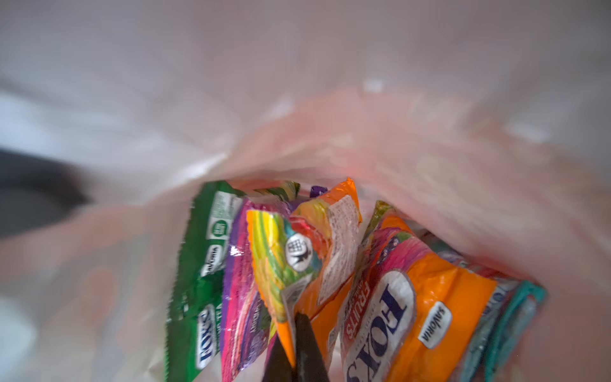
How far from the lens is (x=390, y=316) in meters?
0.118

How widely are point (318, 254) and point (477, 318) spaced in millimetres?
81

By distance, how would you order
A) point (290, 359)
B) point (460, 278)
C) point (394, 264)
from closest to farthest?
point (290, 359)
point (460, 278)
point (394, 264)

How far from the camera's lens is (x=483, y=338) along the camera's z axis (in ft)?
0.328

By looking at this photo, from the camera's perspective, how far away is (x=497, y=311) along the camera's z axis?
3.90 inches

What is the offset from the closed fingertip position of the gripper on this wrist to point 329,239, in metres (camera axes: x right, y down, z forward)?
(0.017, -0.035, 0.005)

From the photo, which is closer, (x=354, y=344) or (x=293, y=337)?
(x=293, y=337)

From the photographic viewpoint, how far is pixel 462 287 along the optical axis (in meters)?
0.097

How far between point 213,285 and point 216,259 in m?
0.020

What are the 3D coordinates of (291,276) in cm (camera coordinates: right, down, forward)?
(-0.1, 2.3, 7.5)

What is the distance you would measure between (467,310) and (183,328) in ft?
0.496

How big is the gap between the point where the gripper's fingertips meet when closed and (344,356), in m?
0.082

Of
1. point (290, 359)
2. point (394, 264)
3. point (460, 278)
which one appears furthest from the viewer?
point (394, 264)

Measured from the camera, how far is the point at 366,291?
0.140 metres

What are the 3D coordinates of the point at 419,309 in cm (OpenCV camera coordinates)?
(6.1, 4.8, 10.4)

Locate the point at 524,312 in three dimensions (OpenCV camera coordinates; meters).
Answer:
(0.103, 0.045, 0.095)

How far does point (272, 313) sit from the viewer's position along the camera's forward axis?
75 mm

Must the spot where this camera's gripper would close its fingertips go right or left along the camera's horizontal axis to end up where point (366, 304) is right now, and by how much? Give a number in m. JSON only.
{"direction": "right", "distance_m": 0.047}

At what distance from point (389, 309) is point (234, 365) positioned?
0.107 m

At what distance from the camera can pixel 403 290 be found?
0.113m

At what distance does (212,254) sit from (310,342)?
77 millimetres

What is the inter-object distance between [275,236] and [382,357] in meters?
0.100

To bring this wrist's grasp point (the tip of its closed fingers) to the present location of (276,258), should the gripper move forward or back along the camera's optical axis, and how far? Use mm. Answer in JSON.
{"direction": "back", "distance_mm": 22}

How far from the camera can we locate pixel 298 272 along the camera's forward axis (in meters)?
0.077

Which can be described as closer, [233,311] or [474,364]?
[474,364]

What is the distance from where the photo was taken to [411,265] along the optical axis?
11.4 cm

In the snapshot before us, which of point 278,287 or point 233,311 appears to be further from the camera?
point 233,311
